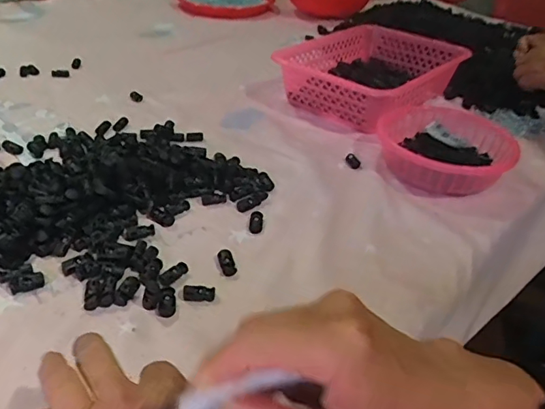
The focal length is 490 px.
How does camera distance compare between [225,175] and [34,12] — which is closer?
[225,175]

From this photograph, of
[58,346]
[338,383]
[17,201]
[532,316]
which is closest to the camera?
[338,383]

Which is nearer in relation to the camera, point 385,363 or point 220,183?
point 385,363

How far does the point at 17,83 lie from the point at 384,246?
0.61 metres

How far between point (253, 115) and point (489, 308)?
40.3cm

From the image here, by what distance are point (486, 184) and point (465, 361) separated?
0.34m

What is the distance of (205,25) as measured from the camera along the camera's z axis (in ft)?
3.41

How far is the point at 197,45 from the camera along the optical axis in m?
1.01

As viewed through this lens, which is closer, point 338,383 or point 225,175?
point 338,383

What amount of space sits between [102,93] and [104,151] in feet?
0.83

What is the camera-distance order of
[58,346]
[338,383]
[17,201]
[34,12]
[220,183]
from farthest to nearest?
[34,12] → [220,183] → [17,201] → [58,346] → [338,383]

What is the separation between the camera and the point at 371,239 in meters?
0.51

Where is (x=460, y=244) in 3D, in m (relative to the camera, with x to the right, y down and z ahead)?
(0.197, 0.042, 0.515)

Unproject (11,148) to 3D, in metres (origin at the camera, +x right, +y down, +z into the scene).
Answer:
(-0.315, -0.068, 0.589)

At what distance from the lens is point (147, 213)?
1.655 feet

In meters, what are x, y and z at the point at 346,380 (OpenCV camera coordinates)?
(0.033, 0.078, 0.216)

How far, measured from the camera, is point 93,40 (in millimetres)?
917

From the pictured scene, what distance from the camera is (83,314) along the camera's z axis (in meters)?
0.40

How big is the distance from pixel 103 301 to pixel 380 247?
0.27 meters

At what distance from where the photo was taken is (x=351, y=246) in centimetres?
49.7

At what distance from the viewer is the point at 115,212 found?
0.49m

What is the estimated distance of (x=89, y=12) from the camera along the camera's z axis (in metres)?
1.03

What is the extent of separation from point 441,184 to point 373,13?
69.1 centimetres
